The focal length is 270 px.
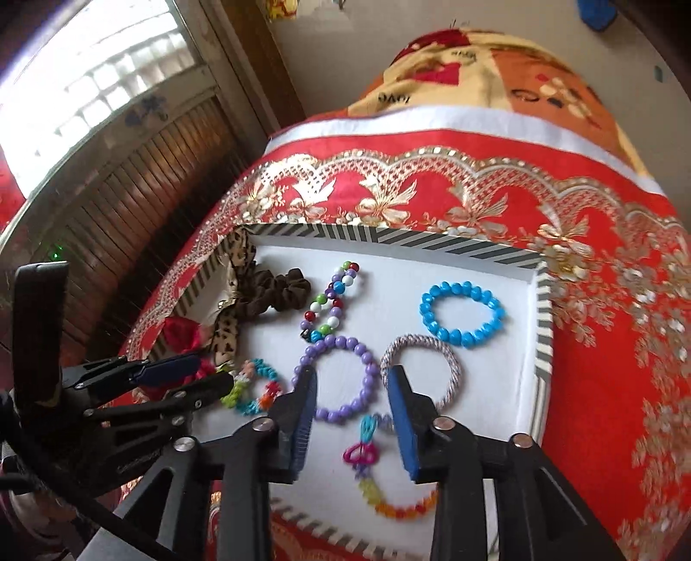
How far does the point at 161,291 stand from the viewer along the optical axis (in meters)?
0.34

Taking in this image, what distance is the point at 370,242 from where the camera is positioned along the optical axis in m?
0.24

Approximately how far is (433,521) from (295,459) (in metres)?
0.12

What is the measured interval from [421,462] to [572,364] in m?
0.17

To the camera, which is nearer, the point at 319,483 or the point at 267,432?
the point at 267,432

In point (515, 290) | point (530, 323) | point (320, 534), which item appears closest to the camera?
point (320, 534)

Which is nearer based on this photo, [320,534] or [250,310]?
[320,534]

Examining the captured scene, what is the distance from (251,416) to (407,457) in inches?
6.36

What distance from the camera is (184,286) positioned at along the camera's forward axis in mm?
328

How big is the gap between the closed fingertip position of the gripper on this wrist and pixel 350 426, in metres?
0.07

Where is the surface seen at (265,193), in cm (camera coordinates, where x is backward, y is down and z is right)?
(-38.4, -17.9, -13.2)

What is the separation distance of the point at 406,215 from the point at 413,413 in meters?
0.24

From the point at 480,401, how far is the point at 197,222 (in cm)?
62.8

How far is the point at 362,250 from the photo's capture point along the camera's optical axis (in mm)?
253

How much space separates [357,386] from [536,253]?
17.3cm

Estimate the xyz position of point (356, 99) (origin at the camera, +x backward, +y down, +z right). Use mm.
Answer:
(-570, -567, 23)

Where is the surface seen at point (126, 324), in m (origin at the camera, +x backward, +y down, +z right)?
(-0.404, 0.037, -0.452)

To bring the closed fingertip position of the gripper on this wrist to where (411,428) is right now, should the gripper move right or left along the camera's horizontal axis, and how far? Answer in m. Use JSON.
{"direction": "right", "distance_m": 0.019}

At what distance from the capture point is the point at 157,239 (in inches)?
17.38

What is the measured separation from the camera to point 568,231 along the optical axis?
20.8 cm

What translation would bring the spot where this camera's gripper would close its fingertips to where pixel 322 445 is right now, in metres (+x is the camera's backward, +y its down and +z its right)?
(-0.040, 0.062, -0.019)

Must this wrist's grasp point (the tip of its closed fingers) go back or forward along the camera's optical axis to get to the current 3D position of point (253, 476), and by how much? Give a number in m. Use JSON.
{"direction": "back", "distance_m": 0.073}

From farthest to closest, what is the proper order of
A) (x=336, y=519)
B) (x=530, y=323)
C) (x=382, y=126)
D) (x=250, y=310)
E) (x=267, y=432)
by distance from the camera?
(x=382, y=126)
(x=250, y=310)
(x=530, y=323)
(x=336, y=519)
(x=267, y=432)

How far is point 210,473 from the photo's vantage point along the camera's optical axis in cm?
6.2

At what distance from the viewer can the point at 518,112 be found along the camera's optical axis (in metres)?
0.23

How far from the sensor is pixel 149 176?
37.7 cm
